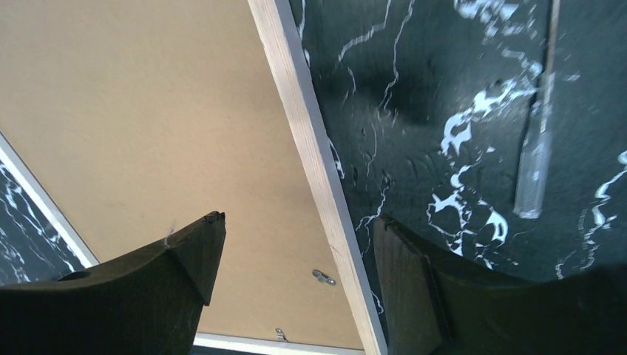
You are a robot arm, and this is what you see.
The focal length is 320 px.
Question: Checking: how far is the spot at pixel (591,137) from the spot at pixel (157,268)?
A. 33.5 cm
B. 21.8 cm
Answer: B

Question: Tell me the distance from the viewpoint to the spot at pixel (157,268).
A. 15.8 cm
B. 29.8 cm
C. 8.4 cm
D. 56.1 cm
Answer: C

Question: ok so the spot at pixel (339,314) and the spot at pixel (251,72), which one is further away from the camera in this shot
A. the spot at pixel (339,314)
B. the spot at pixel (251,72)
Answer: A

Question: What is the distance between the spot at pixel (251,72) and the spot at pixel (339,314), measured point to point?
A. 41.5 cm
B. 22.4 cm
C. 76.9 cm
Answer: B

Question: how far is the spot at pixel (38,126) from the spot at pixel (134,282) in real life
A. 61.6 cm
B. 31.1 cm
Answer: B

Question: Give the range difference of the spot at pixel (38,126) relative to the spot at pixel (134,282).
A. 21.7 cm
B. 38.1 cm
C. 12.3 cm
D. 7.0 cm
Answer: A

